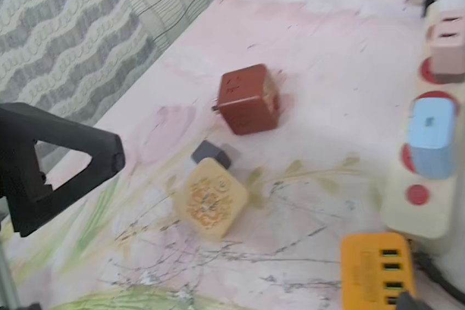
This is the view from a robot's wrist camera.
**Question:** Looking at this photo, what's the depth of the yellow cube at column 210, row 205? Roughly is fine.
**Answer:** 342 mm

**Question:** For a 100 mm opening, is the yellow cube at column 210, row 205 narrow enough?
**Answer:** Yes

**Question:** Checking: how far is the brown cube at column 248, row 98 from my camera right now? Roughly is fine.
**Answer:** 411 mm

